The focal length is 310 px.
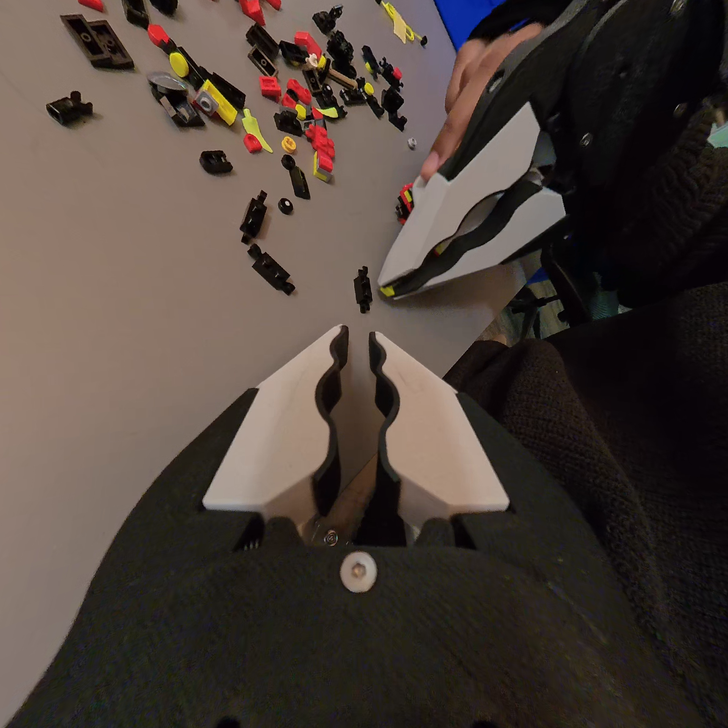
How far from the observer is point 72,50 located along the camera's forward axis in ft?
0.387

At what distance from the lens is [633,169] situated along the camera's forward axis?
0.493ft

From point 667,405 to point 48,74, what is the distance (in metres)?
0.335

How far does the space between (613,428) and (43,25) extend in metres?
0.335

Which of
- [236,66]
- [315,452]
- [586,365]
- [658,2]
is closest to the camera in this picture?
[315,452]

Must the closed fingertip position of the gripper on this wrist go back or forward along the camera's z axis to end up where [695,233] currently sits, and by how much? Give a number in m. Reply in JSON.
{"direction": "forward", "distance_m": 0.104}

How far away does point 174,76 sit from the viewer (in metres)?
0.142

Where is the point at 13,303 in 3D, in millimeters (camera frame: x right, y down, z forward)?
(-109, -19, 95)

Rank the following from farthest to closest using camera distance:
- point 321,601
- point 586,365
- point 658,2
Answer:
point 586,365, point 658,2, point 321,601

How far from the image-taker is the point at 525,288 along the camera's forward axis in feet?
6.463

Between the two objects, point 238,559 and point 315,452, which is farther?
point 315,452

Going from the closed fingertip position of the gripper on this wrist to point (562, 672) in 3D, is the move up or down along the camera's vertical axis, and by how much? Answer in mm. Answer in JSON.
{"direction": "down", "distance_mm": 55}

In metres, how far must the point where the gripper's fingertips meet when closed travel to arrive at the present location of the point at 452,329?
0.126

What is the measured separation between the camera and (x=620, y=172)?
15.0 cm

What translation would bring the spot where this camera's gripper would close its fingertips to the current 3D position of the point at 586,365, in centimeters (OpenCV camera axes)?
(17.9, 1.6, 9.4)

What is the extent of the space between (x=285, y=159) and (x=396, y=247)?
0.079 metres

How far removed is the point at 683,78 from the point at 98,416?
0.262 m

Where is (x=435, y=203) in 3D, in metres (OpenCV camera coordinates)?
(0.035, -0.079, 0.150)

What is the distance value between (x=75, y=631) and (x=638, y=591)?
0.191m

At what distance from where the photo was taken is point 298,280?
0.165 meters

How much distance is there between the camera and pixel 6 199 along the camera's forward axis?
9.8 centimetres

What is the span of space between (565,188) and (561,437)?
13.3 centimetres

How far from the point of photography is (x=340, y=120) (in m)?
0.215

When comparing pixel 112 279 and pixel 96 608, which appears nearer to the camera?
pixel 96 608

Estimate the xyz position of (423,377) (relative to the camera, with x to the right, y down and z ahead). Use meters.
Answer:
(0.020, 0.005, 0.102)

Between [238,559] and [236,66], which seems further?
[236,66]

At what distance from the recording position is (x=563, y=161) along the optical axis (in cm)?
15.1
